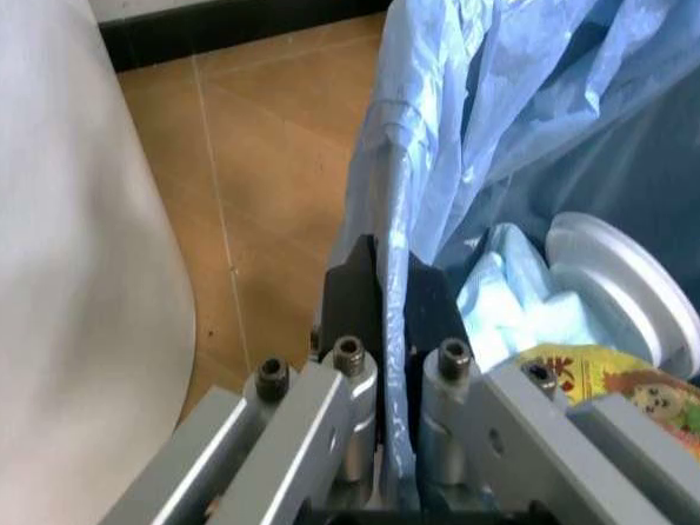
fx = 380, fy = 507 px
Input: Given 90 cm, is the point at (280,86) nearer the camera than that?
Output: yes
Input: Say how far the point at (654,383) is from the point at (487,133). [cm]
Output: About 10.6 cm.
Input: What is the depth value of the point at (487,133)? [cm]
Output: About 17.0 cm from the camera.
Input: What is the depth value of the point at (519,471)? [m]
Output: Estimated at 0.070 m.
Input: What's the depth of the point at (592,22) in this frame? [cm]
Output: It's roughly 16.8 cm from the lens.
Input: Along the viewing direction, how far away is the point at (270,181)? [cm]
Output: I'd estimate 51.2 cm.
